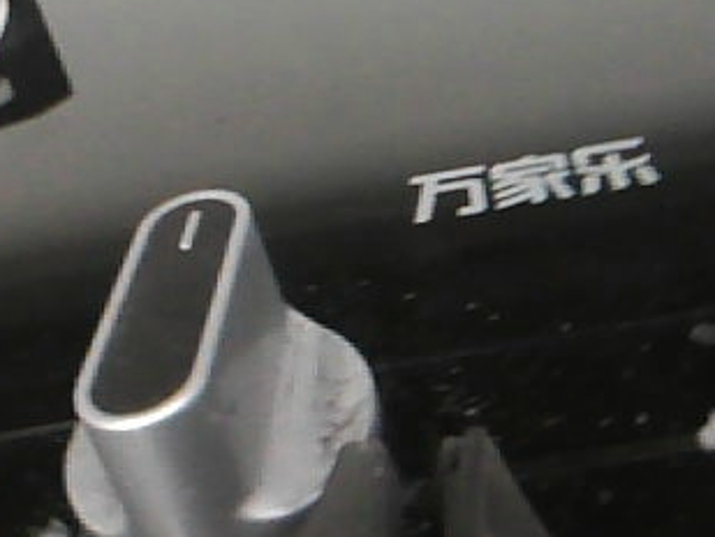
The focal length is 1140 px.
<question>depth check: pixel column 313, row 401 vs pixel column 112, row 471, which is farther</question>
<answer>pixel column 313, row 401</answer>
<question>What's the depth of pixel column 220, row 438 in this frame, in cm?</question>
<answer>13.6</answer>
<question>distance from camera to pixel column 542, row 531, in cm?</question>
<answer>8.3</answer>
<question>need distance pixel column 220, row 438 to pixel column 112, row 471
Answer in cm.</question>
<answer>1.3</answer>
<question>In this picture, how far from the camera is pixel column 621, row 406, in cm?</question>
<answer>17.1</answer>
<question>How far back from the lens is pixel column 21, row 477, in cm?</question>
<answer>18.8</answer>
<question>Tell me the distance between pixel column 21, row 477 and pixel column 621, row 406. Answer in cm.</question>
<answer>9.5</answer>
